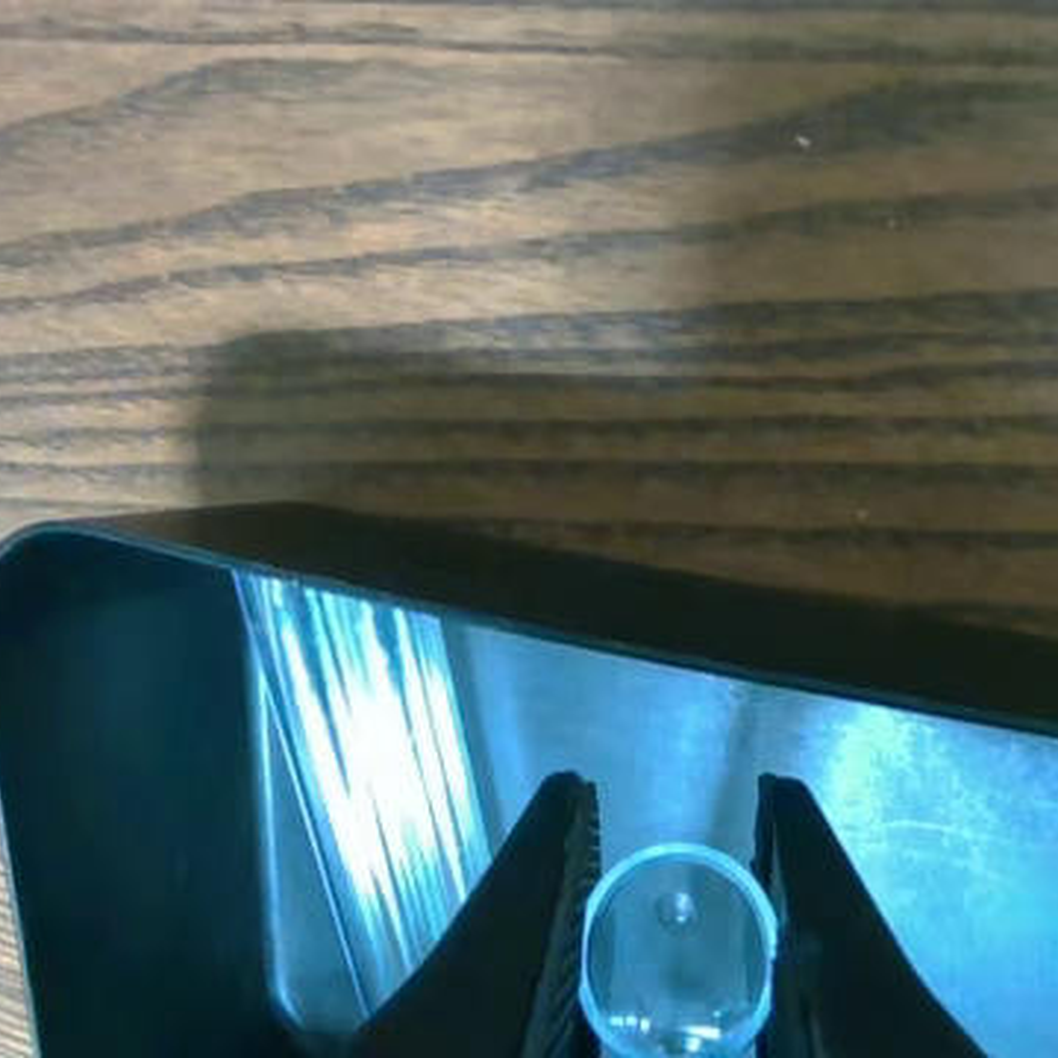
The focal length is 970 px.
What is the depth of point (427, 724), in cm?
16.5
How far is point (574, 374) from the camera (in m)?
0.14
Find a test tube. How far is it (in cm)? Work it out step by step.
Pixel: (680, 947)
Edge pixels: (583, 949), (774, 949)
Size in pixels = 774 - 583 = 191 px
Actual size ≈ 1.4 cm
Distance = focal length · actual size / size in pixels = 970 · 1.4 / 191 = 7.1 cm
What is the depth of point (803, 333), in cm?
13.2
